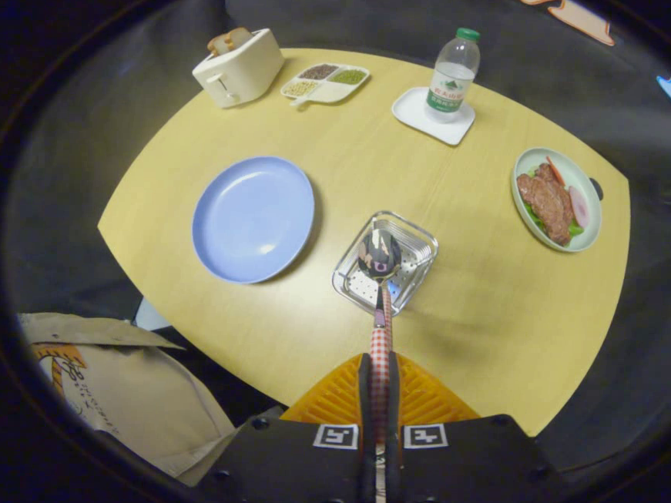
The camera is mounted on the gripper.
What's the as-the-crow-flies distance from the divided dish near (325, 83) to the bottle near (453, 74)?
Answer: 10.6 in
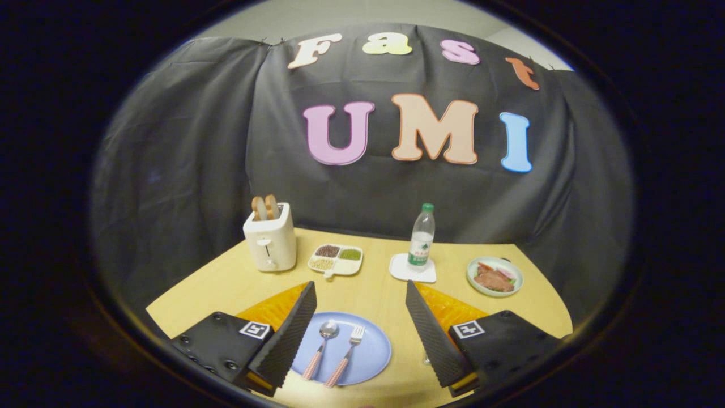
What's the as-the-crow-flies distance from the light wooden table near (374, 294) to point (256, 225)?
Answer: 14.6 in
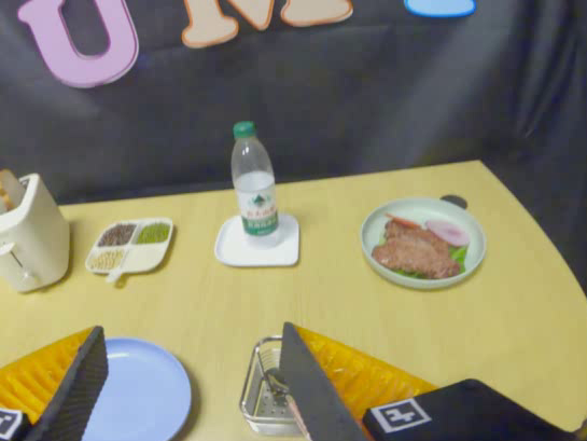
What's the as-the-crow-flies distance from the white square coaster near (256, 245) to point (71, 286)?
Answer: 13.4 in
